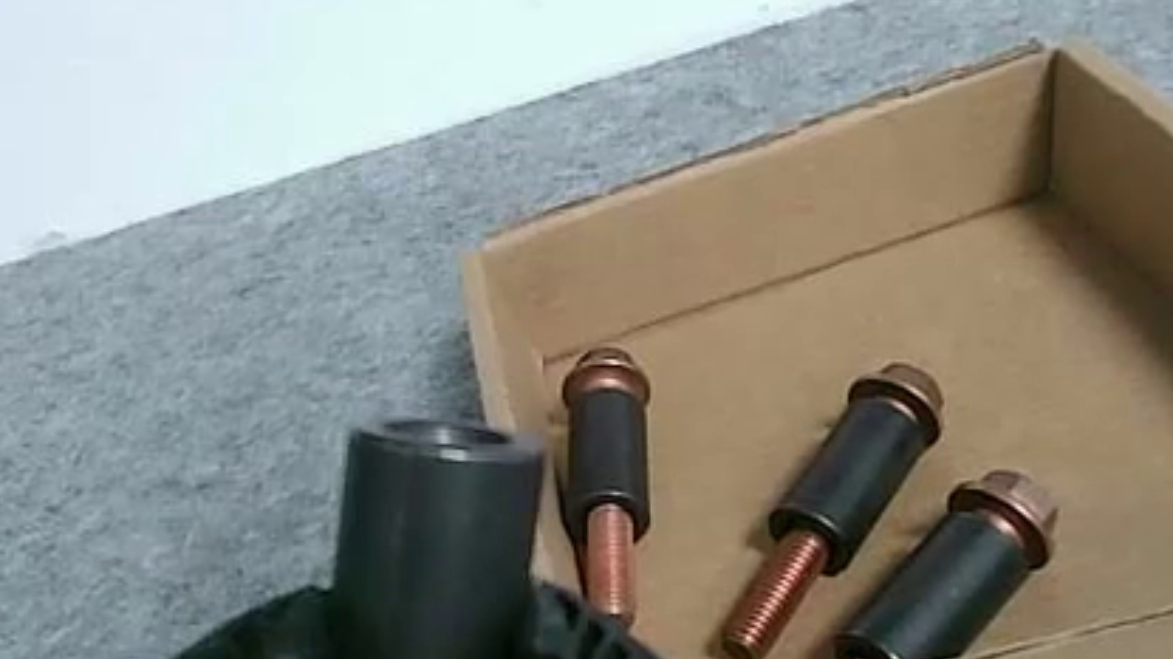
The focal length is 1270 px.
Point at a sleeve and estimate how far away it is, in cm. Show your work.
Location: (436, 516)
Opposite edges: (327, 613), (520, 638)
Apparent size = √((520 - 327)² + (638 - 613)²) = 195 px
Actual size ≈ 1.9 cm
Depth = focal length · actual size / apparent size = 1270 · 1.9 / 195 = 12.4 cm
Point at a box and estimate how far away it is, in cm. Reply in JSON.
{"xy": [736, 278], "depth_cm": 32.0}
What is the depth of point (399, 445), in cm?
12.2
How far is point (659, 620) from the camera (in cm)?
25.5
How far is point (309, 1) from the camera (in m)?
0.43
